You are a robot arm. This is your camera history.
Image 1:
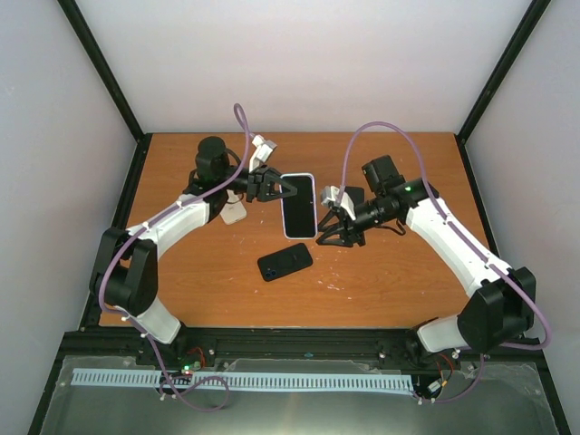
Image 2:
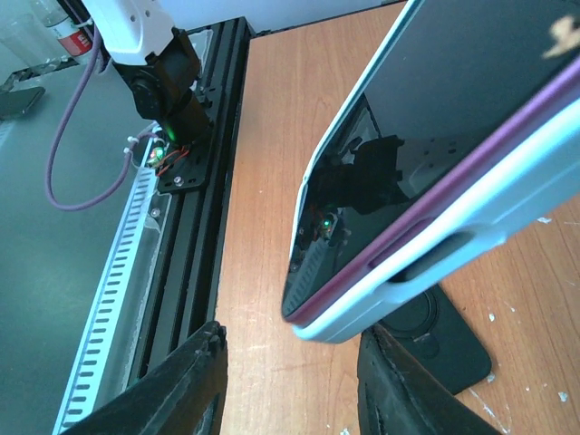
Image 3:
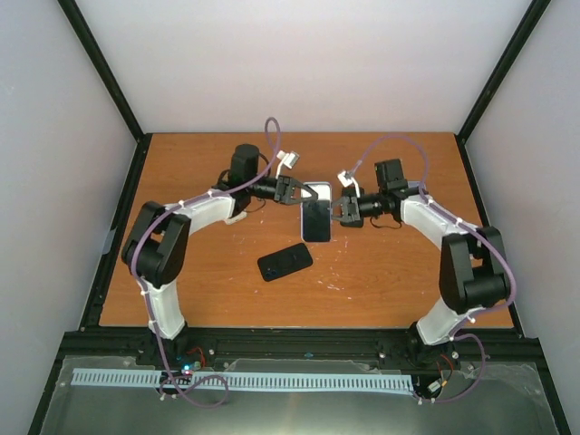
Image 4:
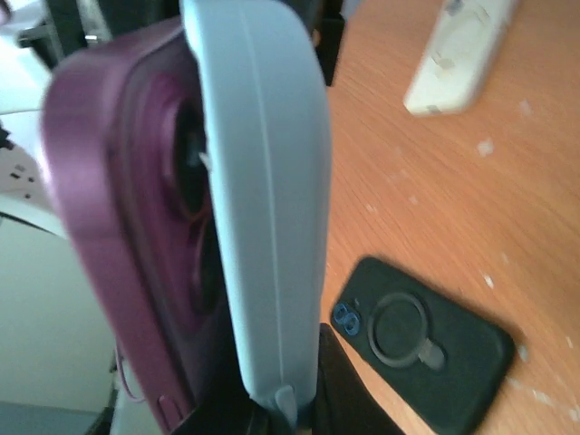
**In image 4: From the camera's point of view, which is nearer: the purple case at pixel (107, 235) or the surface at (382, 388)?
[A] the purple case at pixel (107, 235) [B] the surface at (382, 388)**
[A] the purple case at pixel (107, 235)

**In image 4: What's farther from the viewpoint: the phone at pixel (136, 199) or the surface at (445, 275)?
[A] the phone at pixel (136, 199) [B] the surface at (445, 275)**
[B] the surface at (445, 275)

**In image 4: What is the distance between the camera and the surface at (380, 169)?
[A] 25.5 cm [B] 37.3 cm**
[B] 37.3 cm

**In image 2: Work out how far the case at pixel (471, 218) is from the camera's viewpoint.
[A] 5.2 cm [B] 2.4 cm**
[A] 5.2 cm

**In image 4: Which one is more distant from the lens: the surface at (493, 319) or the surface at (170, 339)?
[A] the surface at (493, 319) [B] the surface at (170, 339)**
[A] the surface at (493, 319)

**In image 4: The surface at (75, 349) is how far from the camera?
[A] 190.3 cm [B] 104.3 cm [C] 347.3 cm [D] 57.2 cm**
[B] 104.3 cm

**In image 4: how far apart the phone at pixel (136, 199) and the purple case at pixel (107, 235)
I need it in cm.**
0.6 cm

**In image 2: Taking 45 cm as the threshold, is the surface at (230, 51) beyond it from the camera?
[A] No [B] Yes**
[B] Yes

